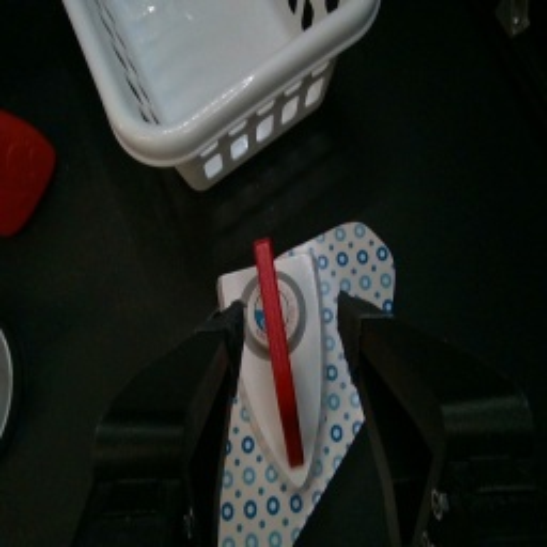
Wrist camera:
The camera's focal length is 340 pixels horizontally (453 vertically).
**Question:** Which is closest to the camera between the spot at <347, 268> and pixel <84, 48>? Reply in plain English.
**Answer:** Pixel <84, 48>, it seems.

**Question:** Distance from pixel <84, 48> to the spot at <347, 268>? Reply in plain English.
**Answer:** Just about 238mm.

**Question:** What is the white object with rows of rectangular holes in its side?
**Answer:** A white plastic basket

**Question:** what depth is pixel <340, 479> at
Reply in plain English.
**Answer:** About 270mm.

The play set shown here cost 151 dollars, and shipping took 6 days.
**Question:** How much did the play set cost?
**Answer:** The play set cost 151 dollars.

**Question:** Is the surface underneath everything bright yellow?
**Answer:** No, the surface is dark, close to black.

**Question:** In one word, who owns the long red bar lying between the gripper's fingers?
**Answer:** Unknown

